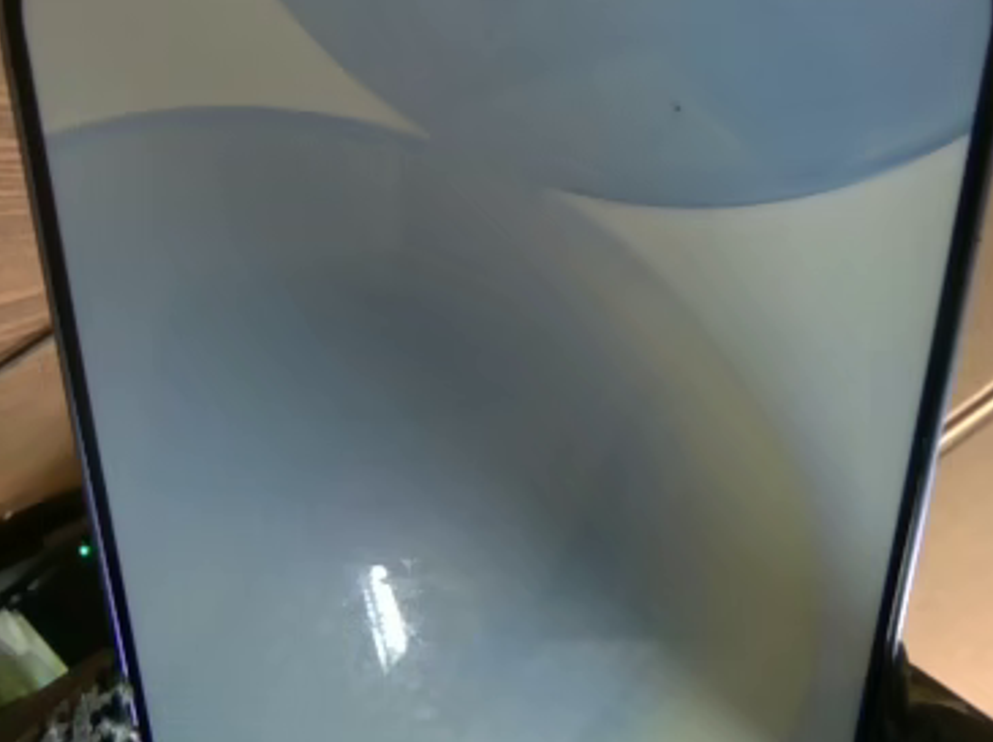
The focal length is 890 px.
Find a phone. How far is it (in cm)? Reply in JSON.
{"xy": [507, 167], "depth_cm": 6.6}
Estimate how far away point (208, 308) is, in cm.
7.0
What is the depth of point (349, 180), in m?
0.066
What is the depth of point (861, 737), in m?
0.084
